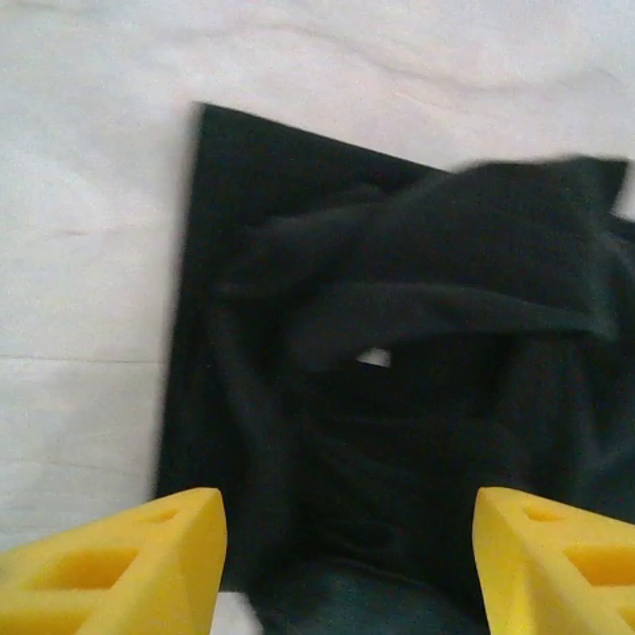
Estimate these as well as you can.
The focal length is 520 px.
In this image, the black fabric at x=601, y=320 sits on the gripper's right.
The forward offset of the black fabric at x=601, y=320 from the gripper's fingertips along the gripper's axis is 8.1 cm.
